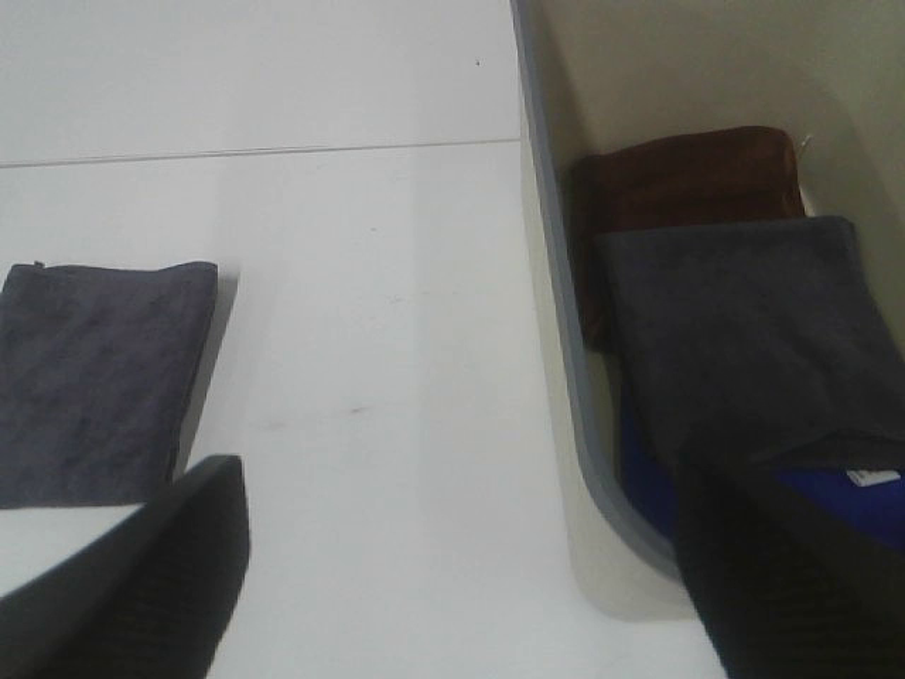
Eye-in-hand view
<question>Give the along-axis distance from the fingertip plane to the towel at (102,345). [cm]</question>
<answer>34.3 cm</answer>
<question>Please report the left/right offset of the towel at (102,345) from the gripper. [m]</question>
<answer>left 0.228 m</answer>
